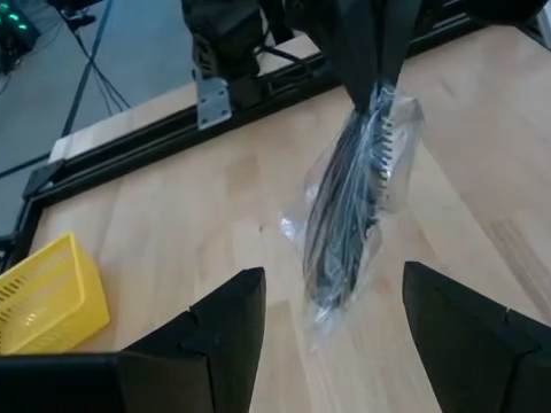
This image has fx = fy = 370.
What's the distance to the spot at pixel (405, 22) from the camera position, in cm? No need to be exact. Approx. 13 cm
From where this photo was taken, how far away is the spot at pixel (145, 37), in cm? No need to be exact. Approx. 312 cm
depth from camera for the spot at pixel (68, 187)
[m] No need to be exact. Approx. 0.57 m
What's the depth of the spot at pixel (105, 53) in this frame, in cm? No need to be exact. Approx. 321 cm
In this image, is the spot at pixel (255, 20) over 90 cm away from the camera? No
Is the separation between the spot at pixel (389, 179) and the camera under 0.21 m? Yes
